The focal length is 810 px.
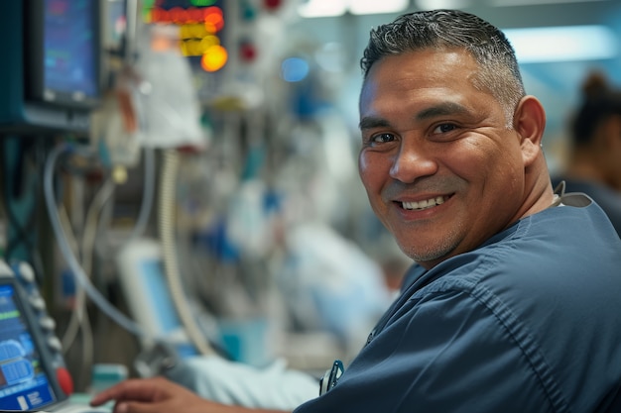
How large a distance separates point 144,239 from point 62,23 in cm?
138

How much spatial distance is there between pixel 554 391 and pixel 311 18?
743 centimetres

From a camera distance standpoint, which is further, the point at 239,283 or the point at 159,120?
the point at 239,283

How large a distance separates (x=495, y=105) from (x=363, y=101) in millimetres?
263

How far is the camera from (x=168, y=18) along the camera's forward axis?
3.37 m

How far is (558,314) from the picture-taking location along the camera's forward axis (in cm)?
124

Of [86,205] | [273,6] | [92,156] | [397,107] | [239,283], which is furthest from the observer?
[239,283]

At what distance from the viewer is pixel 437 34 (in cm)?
149

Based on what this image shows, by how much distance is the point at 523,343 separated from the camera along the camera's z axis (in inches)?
47.2

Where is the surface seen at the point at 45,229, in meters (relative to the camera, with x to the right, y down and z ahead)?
(-0.76, 0.07, 2.33)

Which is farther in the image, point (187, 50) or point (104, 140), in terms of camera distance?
point (187, 50)

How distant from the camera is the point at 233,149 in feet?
15.4

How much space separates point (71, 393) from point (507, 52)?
4.49 ft

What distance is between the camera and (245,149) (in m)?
4.77

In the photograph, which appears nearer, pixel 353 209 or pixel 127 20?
pixel 127 20

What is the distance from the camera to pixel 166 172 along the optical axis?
2.96 metres

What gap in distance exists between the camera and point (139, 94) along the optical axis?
262 cm

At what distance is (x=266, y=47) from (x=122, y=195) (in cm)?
110

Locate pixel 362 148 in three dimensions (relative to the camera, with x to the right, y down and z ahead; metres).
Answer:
(0.11, -0.12, 1.64)

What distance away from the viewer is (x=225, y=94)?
355 cm

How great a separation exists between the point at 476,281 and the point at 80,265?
171 centimetres

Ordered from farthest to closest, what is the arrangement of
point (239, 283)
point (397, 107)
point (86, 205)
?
point (239, 283)
point (86, 205)
point (397, 107)

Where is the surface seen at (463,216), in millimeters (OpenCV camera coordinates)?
(283, 18, 1492)
